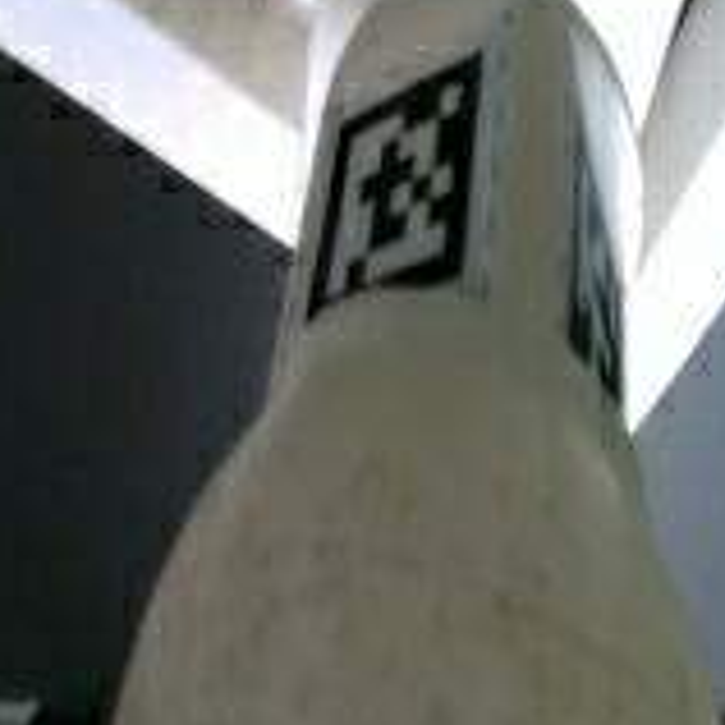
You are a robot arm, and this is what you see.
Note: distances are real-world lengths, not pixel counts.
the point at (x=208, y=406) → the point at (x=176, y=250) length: 4 cm
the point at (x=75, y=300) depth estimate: 24 cm
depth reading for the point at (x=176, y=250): 23 cm
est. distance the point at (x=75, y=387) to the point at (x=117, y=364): 2 cm
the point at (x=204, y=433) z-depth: 27 cm
